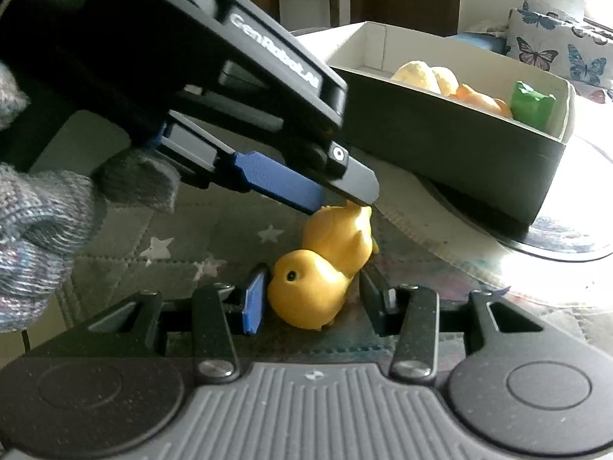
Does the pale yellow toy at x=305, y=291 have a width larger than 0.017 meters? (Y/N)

Y.

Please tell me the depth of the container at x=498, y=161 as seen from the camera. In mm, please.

That's 200 millimeters.

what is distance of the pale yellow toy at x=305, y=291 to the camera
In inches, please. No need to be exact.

I'd say 5 inches.

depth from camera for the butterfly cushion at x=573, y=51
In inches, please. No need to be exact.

Maybe 43 inches.

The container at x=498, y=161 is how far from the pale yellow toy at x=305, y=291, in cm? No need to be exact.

They're about 16 centimeters apart.

